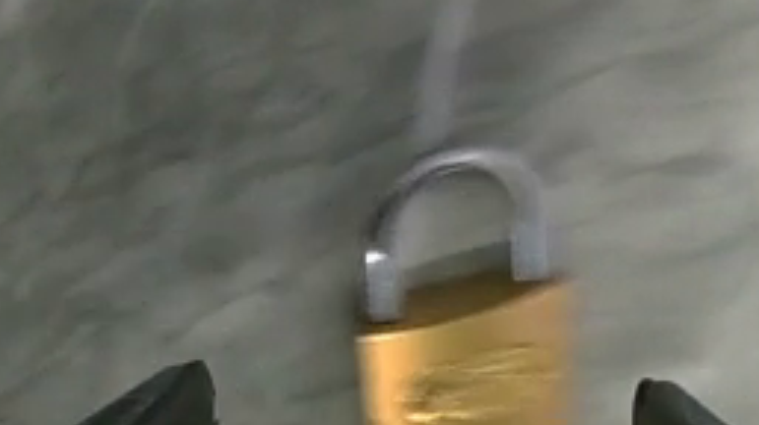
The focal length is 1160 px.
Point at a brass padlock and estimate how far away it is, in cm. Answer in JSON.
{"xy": [462, 355], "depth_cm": 19.1}
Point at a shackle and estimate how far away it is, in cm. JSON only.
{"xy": [385, 290], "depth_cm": 19.2}
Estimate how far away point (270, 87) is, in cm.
17.0
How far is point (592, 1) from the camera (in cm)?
18.8
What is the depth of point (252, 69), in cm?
16.7
